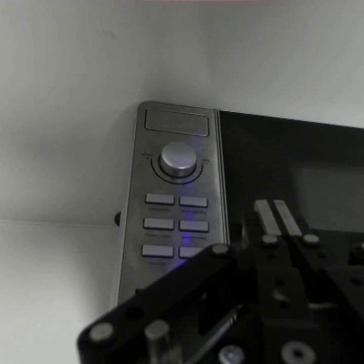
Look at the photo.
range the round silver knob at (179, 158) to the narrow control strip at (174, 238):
6.7 cm
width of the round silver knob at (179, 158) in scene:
3.2 cm
